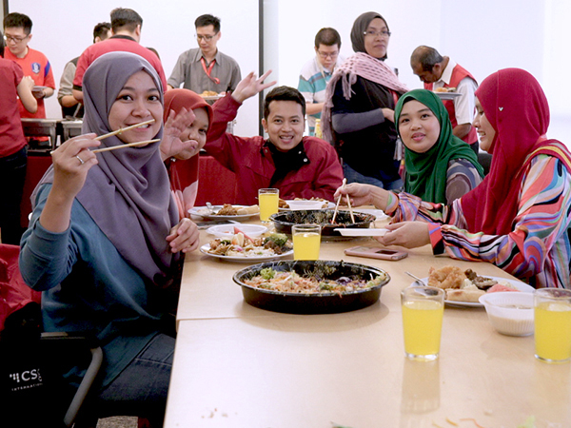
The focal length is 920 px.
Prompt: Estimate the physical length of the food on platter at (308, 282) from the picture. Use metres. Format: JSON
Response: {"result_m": 0.29}

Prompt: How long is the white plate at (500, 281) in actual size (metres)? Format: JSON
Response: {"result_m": 0.27}

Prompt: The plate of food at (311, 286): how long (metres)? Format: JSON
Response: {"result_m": 0.33}

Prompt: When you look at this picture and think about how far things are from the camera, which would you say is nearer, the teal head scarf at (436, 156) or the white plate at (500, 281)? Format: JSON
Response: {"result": "white plate"}

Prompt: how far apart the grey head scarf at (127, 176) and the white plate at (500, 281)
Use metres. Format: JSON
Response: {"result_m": 0.98}

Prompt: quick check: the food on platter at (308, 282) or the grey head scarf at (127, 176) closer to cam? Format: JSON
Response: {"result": "food on platter"}

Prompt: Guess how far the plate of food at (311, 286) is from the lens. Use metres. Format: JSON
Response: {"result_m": 1.98}

